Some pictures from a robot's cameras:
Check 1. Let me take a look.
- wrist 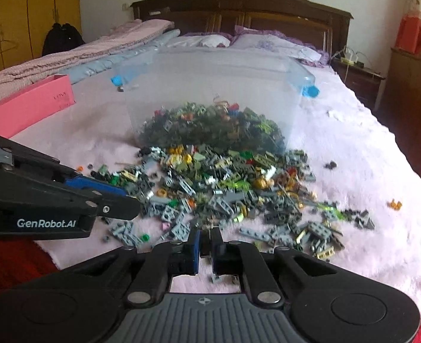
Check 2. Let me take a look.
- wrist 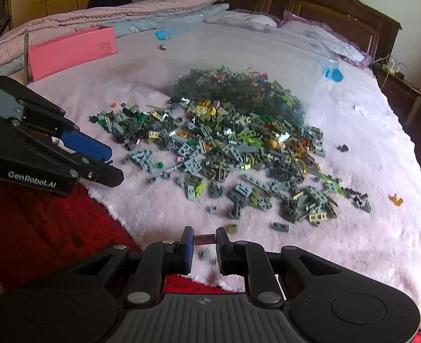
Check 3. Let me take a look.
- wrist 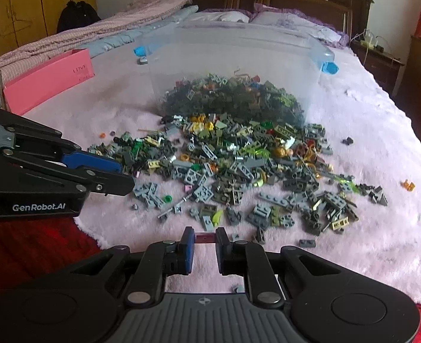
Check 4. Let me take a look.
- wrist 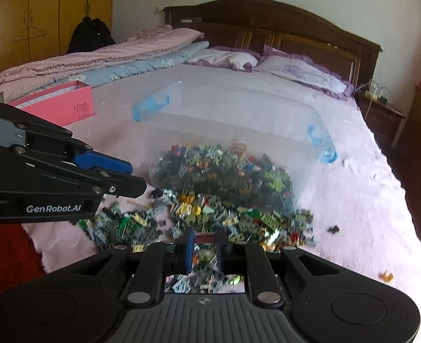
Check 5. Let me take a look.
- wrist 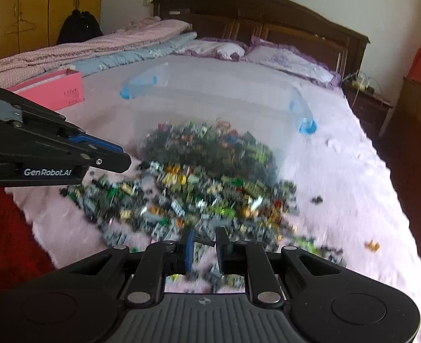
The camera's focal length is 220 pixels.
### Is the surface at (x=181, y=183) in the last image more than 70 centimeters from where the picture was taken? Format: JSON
{"answer": false}

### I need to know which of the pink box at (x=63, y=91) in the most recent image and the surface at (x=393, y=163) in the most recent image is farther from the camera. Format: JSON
{"answer": "surface at (x=393, y=163) in the most recent image"}

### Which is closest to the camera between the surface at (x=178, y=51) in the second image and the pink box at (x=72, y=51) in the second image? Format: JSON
{"answer": "surface at (x=178, y=51) in the second image"}

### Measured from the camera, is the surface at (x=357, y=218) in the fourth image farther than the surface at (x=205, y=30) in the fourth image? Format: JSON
{"answer": false}

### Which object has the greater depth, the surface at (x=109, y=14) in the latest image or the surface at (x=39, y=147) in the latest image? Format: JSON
{"answer": "surface at (x=109, y=14) in the latest image"}

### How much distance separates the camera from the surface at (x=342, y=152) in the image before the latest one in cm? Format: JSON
{"answer_cm": 58.1}

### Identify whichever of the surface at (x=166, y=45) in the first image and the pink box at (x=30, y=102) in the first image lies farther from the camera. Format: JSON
{"answer": "surface at (x=166, y=45) in the first image"}

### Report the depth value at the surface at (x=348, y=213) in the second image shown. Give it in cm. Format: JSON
{"answer_cm": 22.8}

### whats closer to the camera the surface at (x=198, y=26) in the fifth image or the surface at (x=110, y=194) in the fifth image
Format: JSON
{"answer": "surface at (x=110, y=194) in the fifth image"}

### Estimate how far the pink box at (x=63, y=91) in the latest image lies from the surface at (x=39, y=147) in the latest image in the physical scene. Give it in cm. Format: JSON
{"answer_cm": 59.6}

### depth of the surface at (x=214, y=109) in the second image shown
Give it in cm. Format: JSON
{"answer_cm": 33.2}

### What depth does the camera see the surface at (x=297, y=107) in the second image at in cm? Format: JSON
{"answer_cm": 32.2}

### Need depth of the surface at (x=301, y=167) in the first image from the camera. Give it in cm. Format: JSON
{"answer_cm": 31.4}

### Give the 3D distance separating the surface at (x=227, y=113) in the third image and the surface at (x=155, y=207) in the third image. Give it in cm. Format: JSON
{"answer_cm": 18.6}

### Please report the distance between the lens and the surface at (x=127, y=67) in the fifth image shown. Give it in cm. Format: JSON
{"answer_cm": 108.2}

